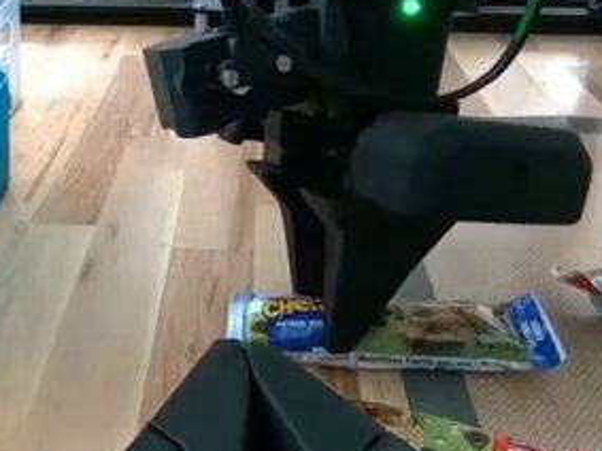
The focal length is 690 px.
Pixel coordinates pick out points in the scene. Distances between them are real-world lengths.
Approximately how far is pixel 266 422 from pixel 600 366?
0.28 m

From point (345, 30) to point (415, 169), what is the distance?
72 mm

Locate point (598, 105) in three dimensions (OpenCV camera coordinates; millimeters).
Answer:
(231, -94, 591)

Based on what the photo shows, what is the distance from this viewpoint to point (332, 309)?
0.922 ft

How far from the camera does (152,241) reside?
1.228 ft

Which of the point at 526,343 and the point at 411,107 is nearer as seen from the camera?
the point at 411,107

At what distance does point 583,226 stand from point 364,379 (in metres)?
0.19

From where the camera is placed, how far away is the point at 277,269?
1.188 feet

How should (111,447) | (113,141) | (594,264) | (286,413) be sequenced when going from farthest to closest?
(113,141)
(594,264)
(111,447)
(286,413)

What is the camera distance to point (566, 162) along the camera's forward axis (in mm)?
219

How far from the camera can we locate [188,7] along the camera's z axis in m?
0.72

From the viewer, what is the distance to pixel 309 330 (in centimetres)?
30.4

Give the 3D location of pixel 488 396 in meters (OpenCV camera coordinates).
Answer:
(0.076, 0.072, 0.298)

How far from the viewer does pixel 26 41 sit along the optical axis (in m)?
0.66

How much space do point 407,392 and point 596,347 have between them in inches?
3.77

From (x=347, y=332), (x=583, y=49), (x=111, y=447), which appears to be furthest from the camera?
(x=583, y=49)

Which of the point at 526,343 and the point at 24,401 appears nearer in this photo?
the point at 24,401

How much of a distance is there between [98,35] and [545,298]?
0.51 meters

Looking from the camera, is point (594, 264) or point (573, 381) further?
point (594, 264)

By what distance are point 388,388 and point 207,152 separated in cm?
23.5

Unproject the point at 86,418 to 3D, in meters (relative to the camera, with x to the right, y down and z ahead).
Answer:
(-0.086, 0.078, 0.264)

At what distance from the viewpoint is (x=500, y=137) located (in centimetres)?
21.1

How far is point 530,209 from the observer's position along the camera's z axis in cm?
21.9
